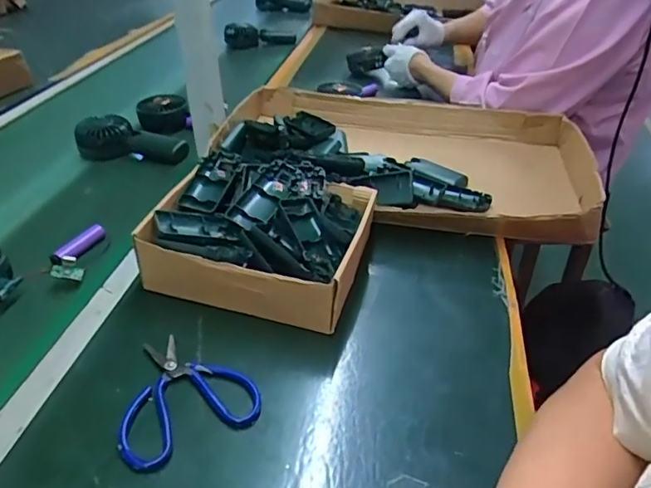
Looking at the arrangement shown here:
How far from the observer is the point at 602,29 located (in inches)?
30.17

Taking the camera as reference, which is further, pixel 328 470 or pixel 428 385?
pixel 428 385

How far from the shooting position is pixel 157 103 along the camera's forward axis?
0.866 m

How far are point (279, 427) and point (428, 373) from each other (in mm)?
144

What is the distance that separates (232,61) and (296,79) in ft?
0.562

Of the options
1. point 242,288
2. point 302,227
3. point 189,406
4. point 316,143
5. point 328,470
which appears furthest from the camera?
point 316,143

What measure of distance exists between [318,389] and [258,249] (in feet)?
0.478

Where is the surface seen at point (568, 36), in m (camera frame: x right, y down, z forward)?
(0.370, -0.317, 0.778)

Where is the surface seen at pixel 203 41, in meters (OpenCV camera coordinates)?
(-0.157, -0.262, 0.660)

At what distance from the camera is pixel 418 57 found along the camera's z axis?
98.4cm

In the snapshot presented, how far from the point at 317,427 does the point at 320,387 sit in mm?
39

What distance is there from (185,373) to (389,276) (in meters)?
0.245

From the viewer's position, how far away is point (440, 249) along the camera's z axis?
0.629 m

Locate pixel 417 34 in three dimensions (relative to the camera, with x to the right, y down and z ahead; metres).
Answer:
(0.195, -0.444, 1.083)

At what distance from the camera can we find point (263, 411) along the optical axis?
1.413ft

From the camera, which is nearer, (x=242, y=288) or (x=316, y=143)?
(x=242, y=288)

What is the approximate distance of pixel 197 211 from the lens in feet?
1.808

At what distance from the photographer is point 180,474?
1.253 feet

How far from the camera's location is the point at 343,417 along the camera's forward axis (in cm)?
42.7

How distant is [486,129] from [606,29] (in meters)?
0.219

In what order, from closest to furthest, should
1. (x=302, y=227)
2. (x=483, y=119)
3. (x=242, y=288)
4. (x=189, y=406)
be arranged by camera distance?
(x=189, y=406) < (x=242, y=288) < (x=302, y=227) < (x=483, y=119)

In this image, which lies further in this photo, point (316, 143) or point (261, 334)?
point (316, 143)

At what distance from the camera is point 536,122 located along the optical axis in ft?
2.746
